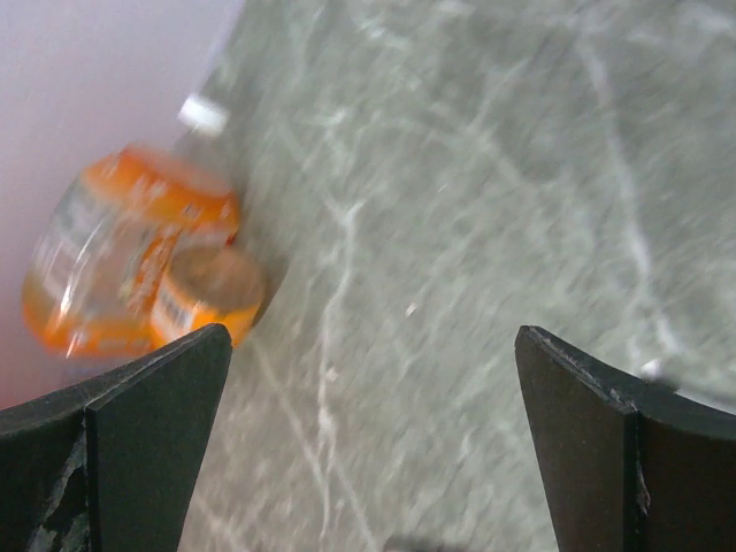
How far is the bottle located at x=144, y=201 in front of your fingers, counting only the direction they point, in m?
0.155 m
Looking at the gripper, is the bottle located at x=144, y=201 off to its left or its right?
Left
